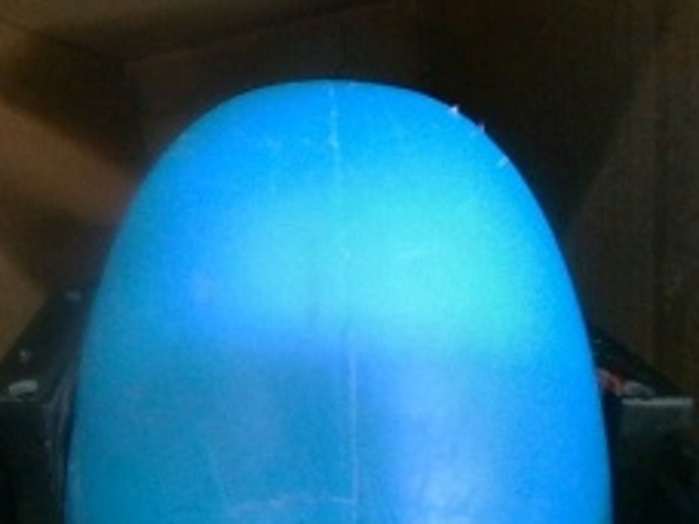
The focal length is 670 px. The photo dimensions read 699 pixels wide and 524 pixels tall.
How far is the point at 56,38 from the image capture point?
135mm

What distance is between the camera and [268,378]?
2.70 inches

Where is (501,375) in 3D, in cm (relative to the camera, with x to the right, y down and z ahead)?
(1.6, 1.2, 7.4)

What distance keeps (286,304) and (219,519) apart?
0.075 ft

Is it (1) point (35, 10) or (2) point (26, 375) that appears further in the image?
(1) point (35, 10)

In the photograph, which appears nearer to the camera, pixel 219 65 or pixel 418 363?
pixel 418 363

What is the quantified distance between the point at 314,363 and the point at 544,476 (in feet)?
0.087

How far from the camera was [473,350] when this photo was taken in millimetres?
73

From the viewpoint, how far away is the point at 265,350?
7.0cm

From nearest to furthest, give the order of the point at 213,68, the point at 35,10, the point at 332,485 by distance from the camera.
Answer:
the point at 332,485 < the point at 35,10 < the point at 213,68

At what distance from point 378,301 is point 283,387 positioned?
14mm

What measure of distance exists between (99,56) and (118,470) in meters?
0.131

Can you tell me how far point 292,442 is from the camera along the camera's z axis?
6.6 centimetres

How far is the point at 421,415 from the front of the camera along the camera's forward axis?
69mm

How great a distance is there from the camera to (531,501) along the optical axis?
0.232 feet

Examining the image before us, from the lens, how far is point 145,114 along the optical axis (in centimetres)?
20.0

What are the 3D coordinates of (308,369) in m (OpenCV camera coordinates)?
(-0.004, 0.011, 0.069)

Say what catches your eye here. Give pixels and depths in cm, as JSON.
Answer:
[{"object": "blue bottle", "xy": [335, 375], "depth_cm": 6.9}]
